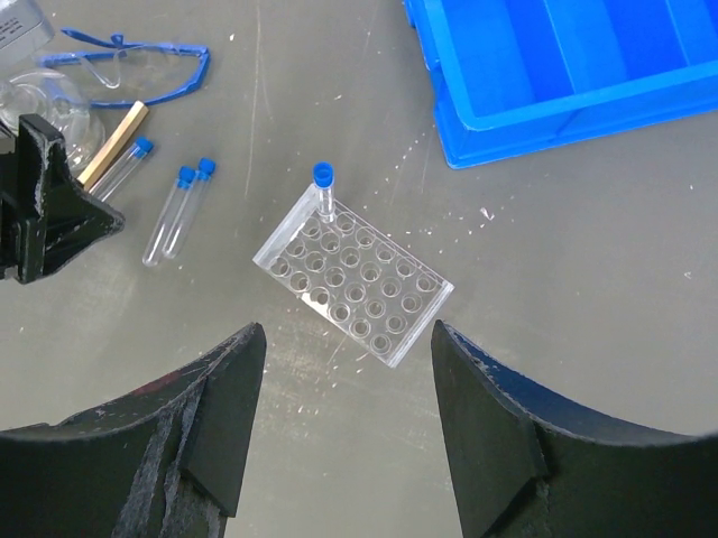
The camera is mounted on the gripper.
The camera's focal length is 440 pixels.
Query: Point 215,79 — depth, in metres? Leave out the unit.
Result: 0.387
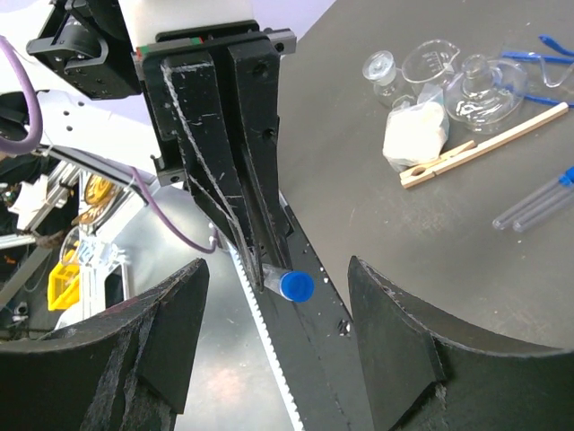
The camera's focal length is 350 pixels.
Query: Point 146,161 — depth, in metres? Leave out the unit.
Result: 0.452
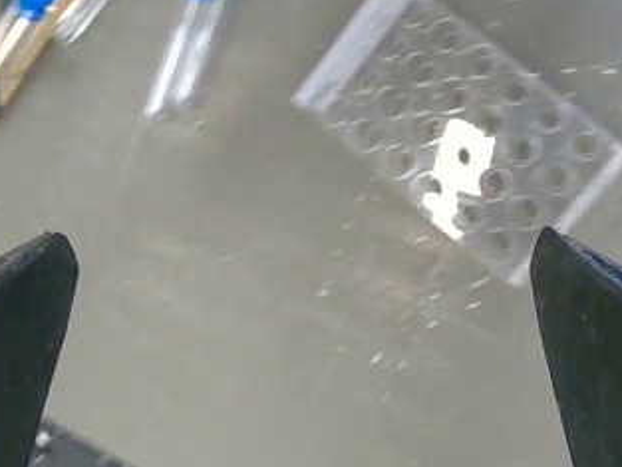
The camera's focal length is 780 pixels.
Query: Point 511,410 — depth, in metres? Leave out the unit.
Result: 0.375
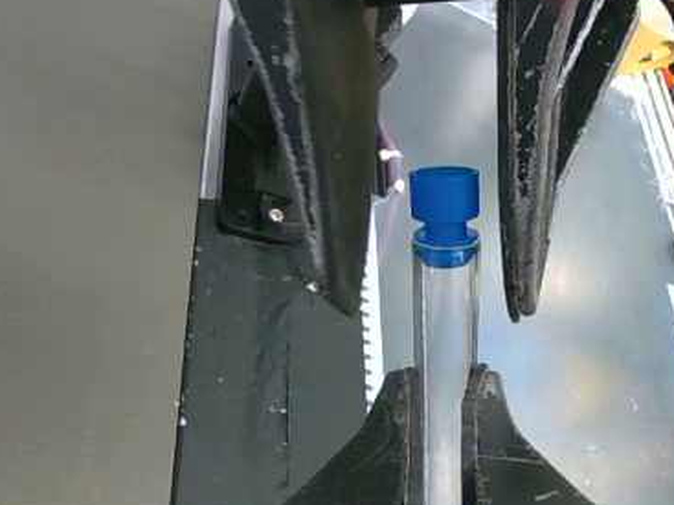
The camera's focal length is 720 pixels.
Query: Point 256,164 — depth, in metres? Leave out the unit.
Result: 0.508
